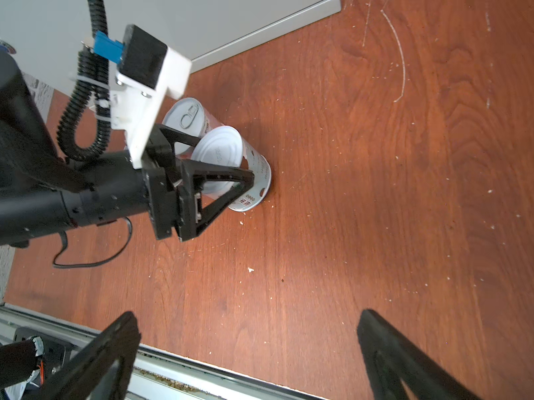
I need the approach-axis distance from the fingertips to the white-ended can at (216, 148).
Approximately 17.9 cm.
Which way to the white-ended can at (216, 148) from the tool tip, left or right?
Left.
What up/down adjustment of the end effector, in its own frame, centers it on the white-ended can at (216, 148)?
Up: 1.9 cm.
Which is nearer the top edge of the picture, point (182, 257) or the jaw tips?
Point (182, 257).
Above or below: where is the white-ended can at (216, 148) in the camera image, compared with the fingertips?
Above.
